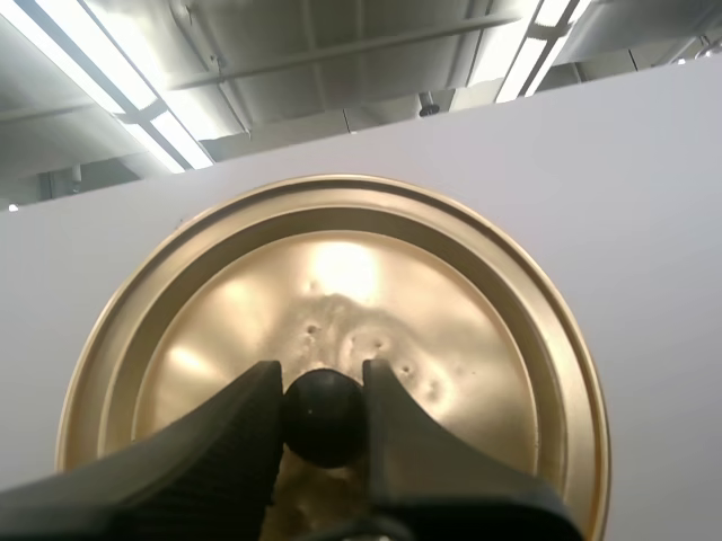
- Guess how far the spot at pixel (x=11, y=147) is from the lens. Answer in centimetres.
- It's about 223.4 cm away.
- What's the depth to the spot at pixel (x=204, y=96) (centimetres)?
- 208.0 cm, roughly.
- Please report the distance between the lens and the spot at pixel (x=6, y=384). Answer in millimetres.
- Around 284 mm.
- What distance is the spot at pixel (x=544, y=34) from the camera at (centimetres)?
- Depth: 171.0 cm.
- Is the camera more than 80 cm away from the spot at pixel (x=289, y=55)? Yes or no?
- yes
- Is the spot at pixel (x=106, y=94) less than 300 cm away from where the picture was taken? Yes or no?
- yes
